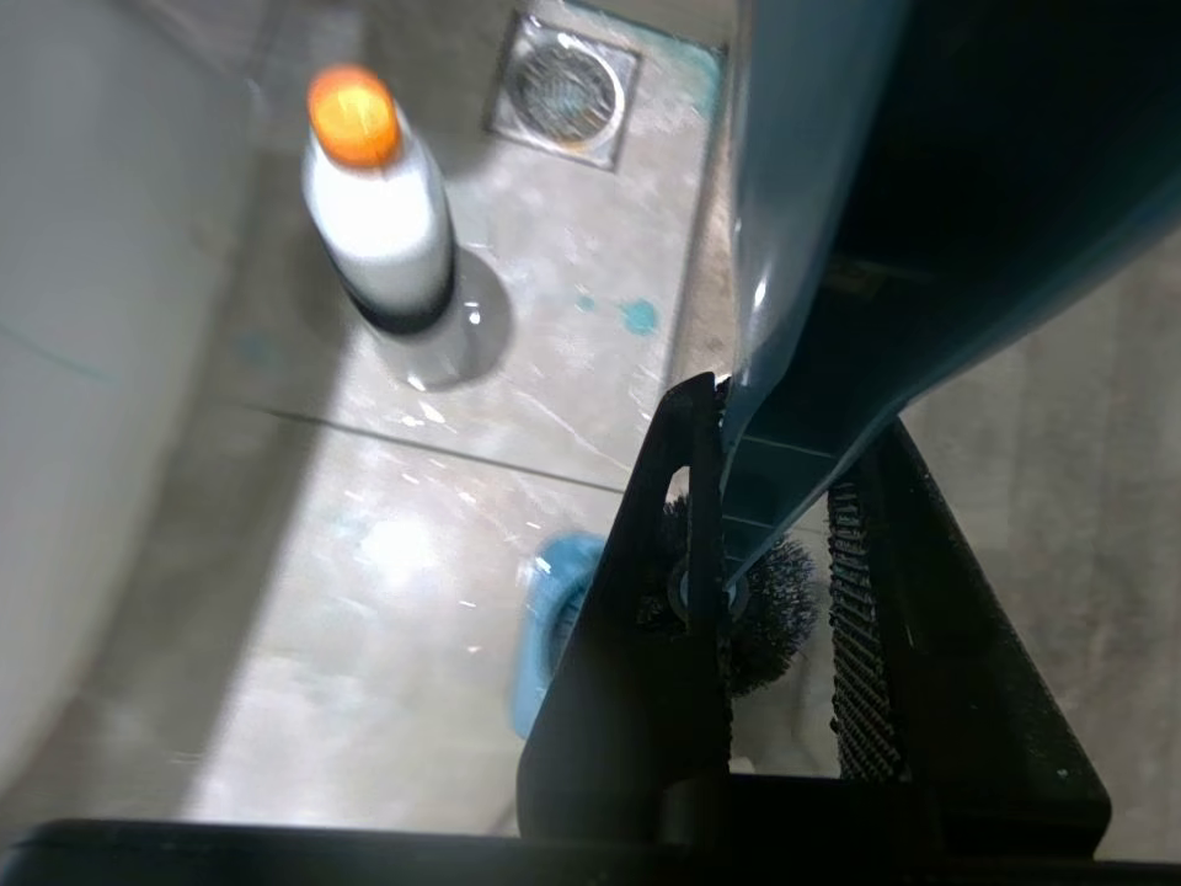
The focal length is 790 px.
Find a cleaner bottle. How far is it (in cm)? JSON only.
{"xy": [379, 222], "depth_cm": 32.5}
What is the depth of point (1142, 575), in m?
0.626
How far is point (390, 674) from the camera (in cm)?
51.6
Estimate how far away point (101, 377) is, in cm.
42.5
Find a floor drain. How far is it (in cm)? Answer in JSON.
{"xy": [562, 91], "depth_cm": 59.8}
